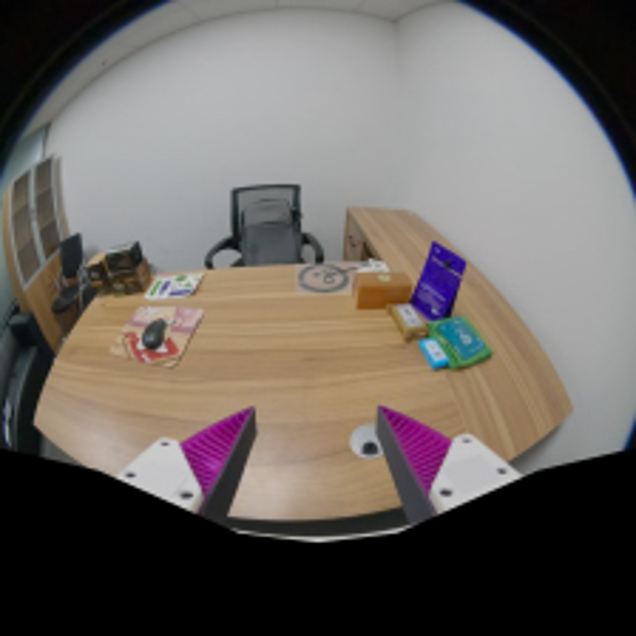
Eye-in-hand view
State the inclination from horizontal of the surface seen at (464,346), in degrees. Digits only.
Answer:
8
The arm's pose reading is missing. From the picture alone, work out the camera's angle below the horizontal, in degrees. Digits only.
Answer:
41
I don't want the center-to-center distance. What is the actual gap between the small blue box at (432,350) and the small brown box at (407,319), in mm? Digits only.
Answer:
21
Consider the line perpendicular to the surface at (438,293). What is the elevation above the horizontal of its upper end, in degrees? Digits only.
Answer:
12
